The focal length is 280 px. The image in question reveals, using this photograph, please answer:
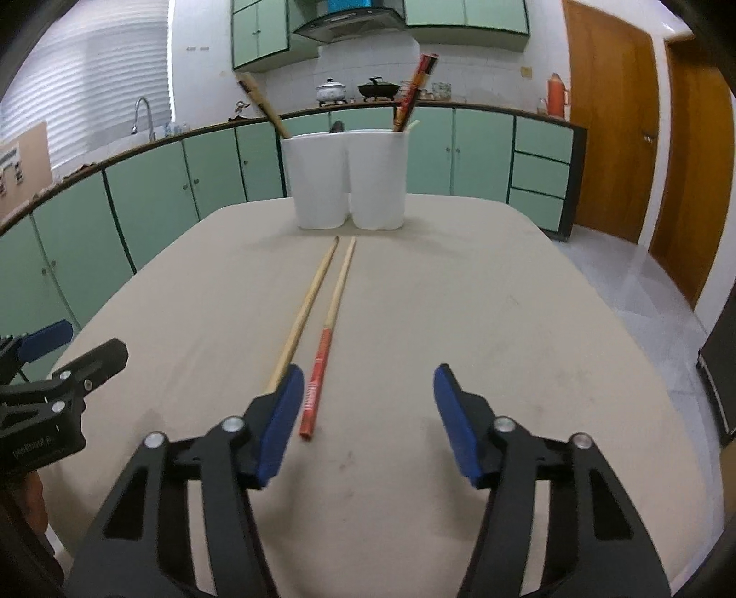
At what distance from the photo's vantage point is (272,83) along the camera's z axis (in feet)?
6.61

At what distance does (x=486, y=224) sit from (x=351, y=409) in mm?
314

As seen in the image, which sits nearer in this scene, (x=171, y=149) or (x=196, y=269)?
(x=196, y=269)

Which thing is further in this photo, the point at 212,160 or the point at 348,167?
the point at 212,160

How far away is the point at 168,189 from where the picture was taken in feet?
3.69

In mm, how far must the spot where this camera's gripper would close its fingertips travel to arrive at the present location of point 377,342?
57

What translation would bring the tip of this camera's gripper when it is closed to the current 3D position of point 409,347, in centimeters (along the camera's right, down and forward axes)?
(2.4, -0.6, 5.1)

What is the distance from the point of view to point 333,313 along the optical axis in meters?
0.21

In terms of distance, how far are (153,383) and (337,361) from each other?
13.9 centimetres

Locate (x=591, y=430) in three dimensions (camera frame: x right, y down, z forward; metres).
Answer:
(0.129, 0.075, 0.113)

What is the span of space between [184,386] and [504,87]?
7.788 ft

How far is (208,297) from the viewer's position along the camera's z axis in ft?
0.78

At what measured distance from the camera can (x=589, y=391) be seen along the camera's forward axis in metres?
0.14

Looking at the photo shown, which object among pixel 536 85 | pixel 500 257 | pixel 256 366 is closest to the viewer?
pixel 256 366

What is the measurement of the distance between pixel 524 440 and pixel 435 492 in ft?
0.20

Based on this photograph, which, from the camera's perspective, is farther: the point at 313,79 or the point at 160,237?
the point at 313,79

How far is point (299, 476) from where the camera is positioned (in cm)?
11.2

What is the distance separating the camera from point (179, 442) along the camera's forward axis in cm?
6.5

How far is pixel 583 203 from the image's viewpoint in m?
1.69

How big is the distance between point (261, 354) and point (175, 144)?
5.142ft

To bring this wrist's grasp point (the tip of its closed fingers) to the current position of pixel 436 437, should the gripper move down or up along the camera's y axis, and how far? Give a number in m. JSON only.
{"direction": "down", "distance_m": 0.032}

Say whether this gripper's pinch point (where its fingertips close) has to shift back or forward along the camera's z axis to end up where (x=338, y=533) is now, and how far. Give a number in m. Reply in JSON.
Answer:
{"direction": "back", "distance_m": 0.040}

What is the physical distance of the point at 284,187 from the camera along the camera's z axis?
207.1 cm

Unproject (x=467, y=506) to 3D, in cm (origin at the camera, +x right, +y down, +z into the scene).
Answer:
(4.4, 9.2, 9.6)

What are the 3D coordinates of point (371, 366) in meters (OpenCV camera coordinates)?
(0.001, 0.040, 0.169)

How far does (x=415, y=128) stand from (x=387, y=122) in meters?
0.19

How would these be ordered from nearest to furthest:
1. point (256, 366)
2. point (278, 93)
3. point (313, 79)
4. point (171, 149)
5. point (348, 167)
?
point (256, 366) → point (348, 167) → point (171, 149) → point (313, 79) → point (278, 93)
